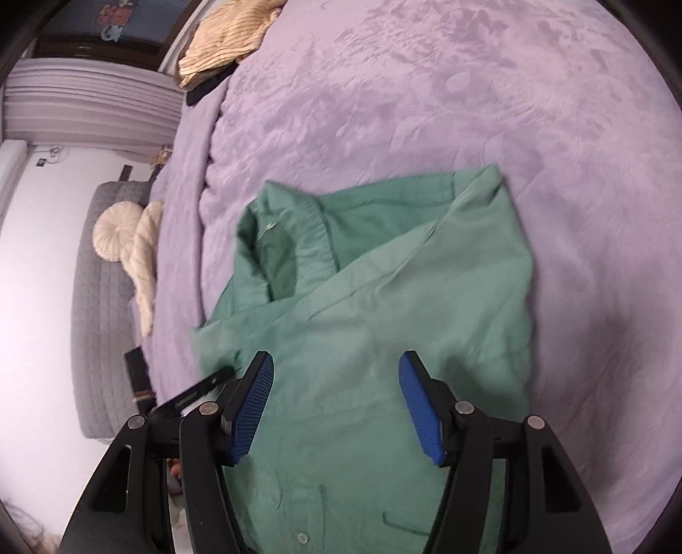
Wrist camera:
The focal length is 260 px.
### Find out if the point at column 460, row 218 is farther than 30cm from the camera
no

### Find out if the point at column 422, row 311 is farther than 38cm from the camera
no

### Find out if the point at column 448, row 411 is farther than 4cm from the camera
yes

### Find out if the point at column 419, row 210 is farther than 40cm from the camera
no

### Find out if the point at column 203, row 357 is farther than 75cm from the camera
no

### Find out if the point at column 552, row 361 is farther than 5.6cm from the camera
yes

